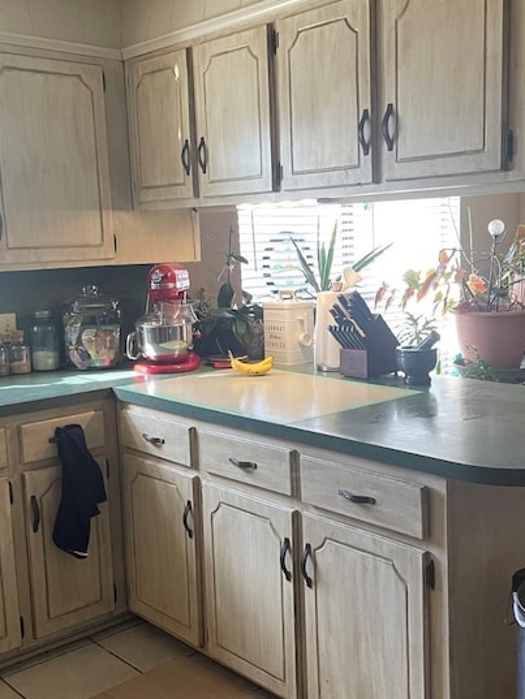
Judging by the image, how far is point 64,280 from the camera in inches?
138

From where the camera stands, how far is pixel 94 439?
295cm

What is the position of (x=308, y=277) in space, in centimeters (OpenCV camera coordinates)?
(23, -36, 420)

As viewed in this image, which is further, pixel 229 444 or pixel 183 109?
pixel 183 109

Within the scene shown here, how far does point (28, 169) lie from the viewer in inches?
125

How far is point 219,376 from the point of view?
3.14m

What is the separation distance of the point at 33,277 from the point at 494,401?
1.91 m

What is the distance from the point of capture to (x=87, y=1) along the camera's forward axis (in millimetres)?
3312

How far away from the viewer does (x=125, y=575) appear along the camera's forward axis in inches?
121

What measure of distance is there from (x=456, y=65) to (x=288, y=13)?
72 centimetres

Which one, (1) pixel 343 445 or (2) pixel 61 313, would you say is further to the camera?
(2) pixel 61 313

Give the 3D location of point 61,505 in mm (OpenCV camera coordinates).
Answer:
(-667, 522, 2853)

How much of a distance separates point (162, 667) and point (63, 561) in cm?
49

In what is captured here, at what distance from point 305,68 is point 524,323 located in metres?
1.39

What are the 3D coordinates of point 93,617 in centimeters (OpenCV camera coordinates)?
(-60, 95, 300)

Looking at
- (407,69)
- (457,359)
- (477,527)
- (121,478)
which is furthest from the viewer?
(457,359)

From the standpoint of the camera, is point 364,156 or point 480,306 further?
point 480,306

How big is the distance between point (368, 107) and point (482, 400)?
0.94m

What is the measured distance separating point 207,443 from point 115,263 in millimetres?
1121

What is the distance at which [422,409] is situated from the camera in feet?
7.91

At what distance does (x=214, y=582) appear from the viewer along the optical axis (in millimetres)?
2639

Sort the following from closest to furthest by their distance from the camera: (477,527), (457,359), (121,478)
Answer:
(477,527)
(121,478)
(457,359)

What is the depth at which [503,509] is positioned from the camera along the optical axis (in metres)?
2.07
